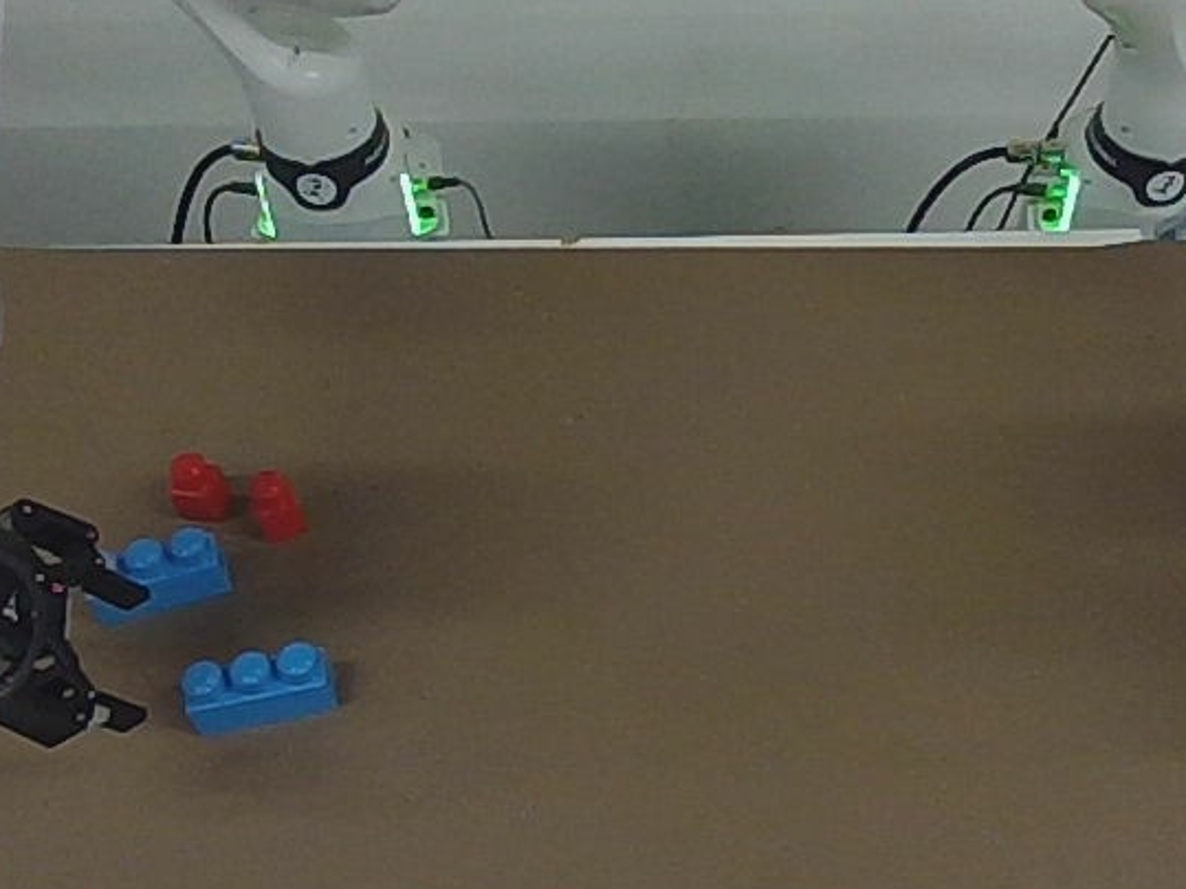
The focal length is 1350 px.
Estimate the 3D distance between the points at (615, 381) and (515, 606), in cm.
23.3
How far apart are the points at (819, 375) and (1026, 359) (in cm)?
18.2
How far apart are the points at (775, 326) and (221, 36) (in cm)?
53.9
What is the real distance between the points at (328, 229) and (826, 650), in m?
0.68
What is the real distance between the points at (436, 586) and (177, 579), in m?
0.18
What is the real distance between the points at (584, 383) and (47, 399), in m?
0.44
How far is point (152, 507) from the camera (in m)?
1.06
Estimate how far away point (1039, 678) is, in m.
0.99
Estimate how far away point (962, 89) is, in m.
1.88
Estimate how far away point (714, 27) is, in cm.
177.4
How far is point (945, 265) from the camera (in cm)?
124.3
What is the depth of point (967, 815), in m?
0.93
